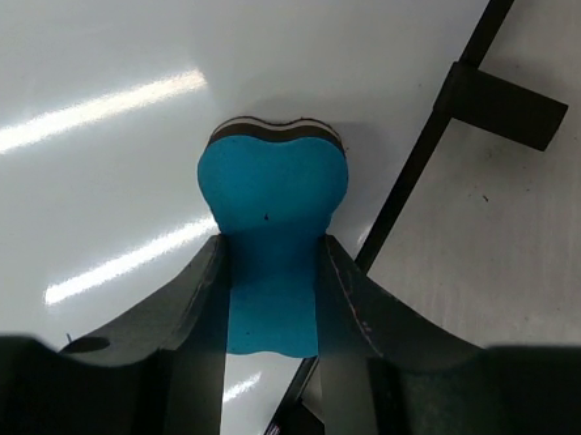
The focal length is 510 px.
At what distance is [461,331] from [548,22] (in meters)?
0.10

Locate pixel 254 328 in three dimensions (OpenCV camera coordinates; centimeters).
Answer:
(-1.1, 3.4, 16.1)

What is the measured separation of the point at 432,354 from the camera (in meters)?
0.07

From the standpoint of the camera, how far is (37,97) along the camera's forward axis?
14.8cm

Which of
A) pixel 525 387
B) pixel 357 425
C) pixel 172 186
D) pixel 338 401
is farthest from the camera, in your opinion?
pixel 172 186

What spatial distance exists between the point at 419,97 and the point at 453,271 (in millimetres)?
63

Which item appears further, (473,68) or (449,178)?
(449,178)

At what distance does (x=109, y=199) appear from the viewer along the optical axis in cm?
16.3

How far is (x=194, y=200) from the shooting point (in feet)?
0.54

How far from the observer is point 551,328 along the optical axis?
0.17 m

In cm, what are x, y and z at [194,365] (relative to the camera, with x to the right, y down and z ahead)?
(-1.5, 2.3, 8.0)

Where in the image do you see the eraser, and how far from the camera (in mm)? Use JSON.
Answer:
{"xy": [274, 196], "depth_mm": 140}

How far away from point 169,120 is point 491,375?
0.13 m

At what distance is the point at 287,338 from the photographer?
0.533 ft

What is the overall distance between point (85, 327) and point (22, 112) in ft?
0.27

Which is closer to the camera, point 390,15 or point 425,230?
point 390,15

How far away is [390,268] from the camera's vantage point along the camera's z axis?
0.19 meters

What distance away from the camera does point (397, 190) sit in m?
0.16
